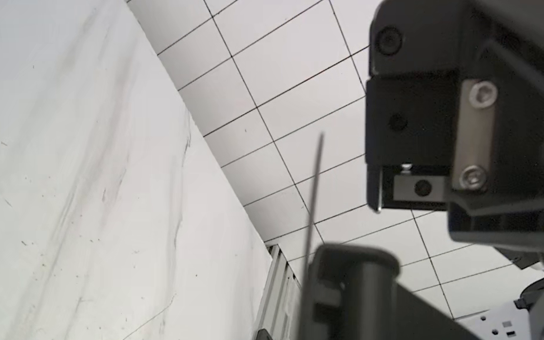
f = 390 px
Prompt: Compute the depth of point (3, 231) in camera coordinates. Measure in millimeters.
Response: Approximately 292 mm.

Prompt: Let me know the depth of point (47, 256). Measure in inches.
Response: Somewhere near 12.4 in.

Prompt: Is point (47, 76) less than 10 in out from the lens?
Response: No.

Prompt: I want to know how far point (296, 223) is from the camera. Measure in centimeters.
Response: That's 72.8 cm.

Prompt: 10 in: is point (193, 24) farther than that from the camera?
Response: Yes.

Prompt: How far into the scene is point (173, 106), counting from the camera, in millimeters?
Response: Looks like 609 mm.

